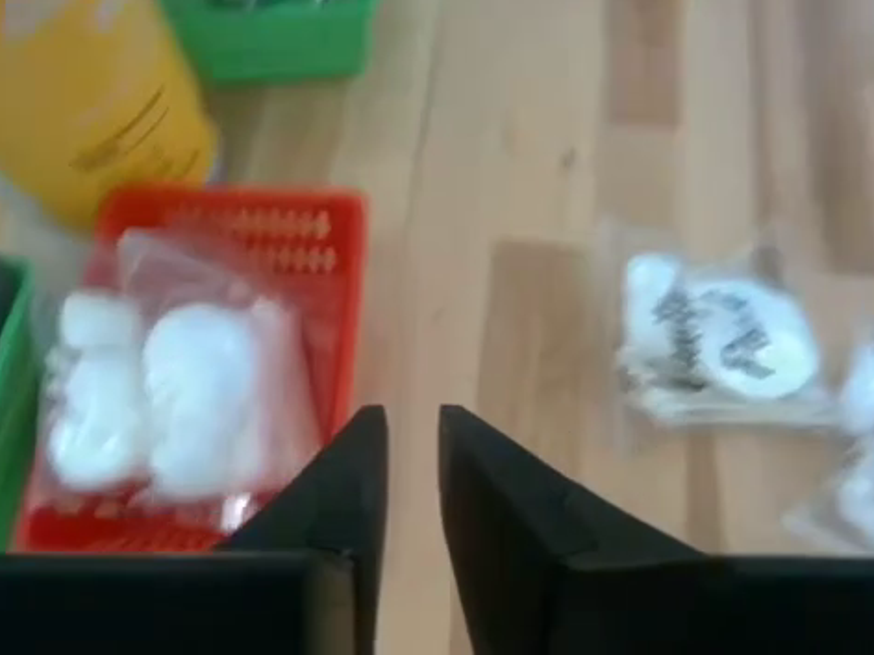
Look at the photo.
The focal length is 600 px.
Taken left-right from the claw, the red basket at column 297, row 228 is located 40 mm left.
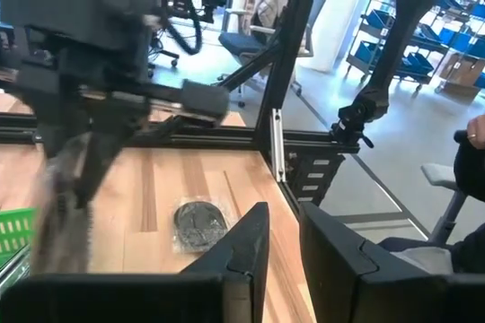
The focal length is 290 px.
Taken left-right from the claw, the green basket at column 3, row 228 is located 301 mm left.
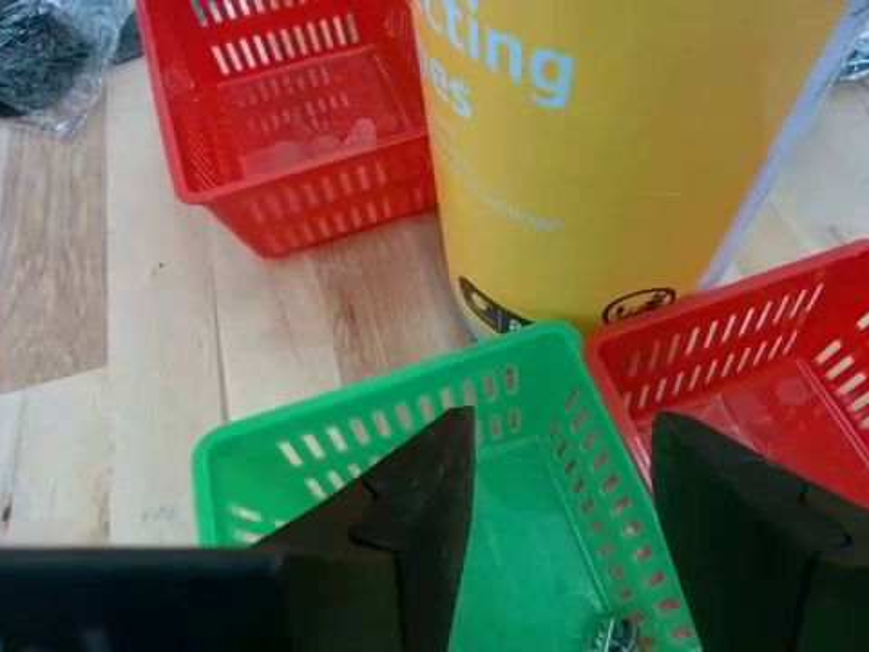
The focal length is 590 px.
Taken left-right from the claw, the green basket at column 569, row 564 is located 10 mm right.
